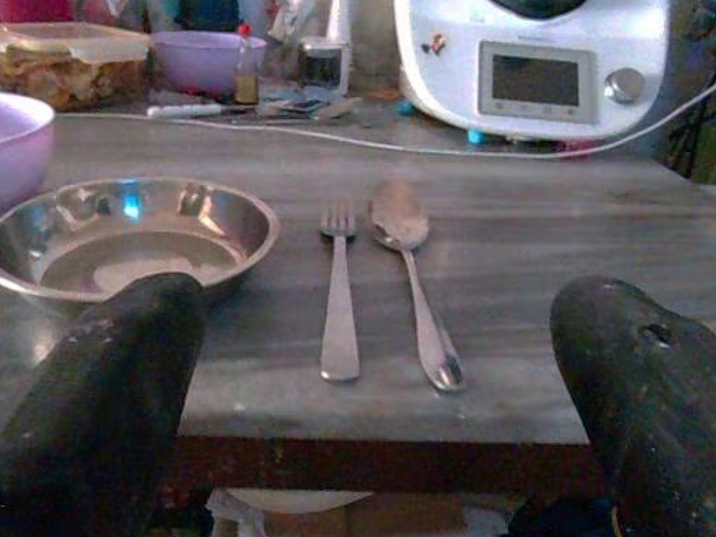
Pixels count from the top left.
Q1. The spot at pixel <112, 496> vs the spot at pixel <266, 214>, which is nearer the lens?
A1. spot at pixel <112, 496>

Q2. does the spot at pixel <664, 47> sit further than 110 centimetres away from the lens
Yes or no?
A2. no

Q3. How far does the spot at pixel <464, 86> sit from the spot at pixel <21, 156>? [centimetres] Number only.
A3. 42.0

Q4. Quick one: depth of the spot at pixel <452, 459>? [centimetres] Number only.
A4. 22.0

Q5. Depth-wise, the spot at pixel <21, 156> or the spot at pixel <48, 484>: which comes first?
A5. spot at pixel <48, 484>

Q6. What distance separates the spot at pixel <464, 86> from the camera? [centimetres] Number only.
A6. 56.8

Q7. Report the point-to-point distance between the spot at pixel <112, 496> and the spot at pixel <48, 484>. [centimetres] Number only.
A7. 1.0

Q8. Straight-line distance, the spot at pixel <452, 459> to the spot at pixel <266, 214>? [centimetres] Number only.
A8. 15.7

